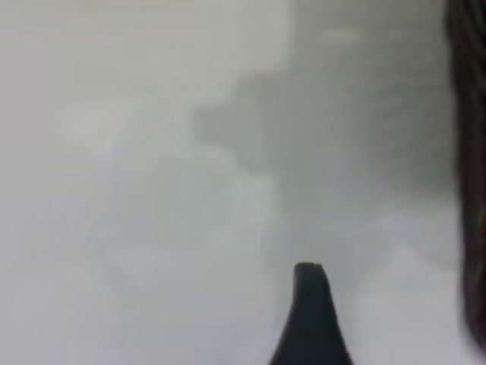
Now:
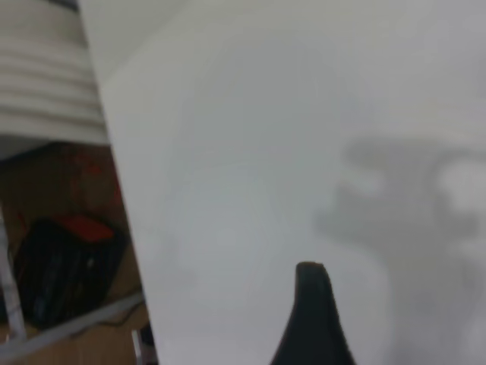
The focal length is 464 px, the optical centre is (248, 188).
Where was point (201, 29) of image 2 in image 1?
out of view
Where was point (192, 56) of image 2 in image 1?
out of view
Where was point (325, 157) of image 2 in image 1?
[70, 160]
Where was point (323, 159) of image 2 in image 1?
[68, 163]
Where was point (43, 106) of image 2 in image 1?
out of view
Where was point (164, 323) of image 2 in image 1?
out of view
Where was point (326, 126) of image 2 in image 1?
[56, 105]
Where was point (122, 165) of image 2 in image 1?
out of view
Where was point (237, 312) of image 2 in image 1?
out of view
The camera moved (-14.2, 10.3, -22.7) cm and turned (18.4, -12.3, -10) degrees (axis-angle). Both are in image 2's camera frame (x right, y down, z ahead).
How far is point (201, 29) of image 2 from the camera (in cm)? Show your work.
In image 1: out of view, so can't triangulate
Estimated depth ≈ 59.2 cm
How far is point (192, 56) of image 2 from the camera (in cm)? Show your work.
In image 1: out of view, so can't triangulate
Estimated depth ≈ 59.8 cm
